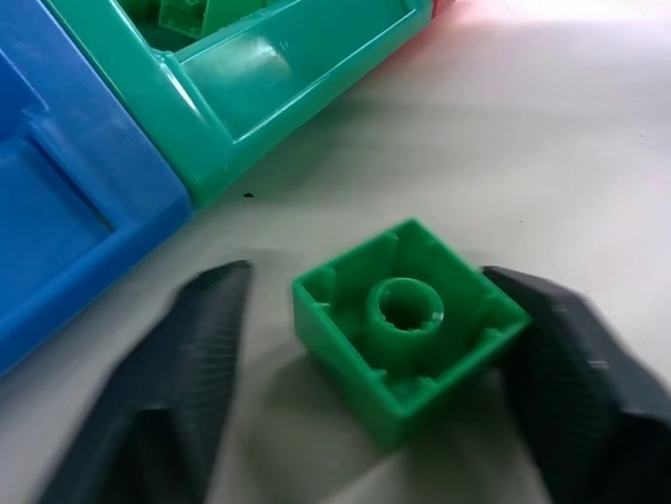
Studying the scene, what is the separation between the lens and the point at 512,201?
134 millimetres

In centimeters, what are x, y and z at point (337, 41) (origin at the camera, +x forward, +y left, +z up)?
(12.0, 0.0, 5.8)

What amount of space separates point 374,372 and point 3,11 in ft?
0.294

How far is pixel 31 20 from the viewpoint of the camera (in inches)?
3.02

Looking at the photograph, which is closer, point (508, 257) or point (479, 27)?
point (508, 257)

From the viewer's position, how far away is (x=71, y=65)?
7.9 centimetres

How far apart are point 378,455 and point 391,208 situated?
6.9cm

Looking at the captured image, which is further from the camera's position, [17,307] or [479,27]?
[479,27]

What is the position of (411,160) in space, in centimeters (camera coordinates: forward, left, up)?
(14.3, -2.5, 3.0)

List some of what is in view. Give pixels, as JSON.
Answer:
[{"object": "block", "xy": [410, 322]}]

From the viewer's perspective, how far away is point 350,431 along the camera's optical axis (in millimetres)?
88

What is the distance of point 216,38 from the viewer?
9.9 cm

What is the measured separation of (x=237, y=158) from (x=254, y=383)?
0.050 meters

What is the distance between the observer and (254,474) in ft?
0.271

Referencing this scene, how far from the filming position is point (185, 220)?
9.2cm

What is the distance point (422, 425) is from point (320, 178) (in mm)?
79

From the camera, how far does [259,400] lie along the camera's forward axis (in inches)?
3.60

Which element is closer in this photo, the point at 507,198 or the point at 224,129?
the point at 224,129
